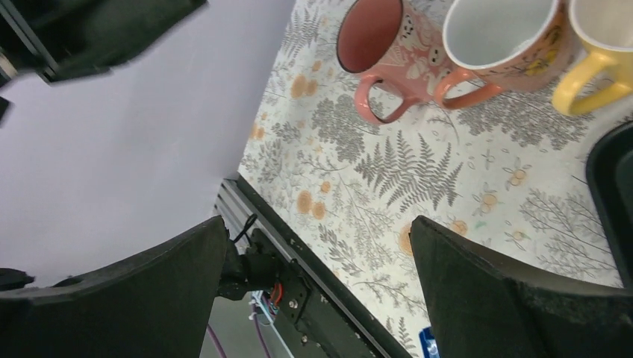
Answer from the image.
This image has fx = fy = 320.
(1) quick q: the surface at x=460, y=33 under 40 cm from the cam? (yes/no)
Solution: Yes
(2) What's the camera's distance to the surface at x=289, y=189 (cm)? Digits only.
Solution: 58.4
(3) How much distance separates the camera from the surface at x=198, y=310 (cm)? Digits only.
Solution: 11.3
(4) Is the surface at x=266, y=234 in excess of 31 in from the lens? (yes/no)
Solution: No
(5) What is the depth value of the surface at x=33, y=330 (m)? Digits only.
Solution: 0.051
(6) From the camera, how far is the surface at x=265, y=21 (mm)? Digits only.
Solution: 686
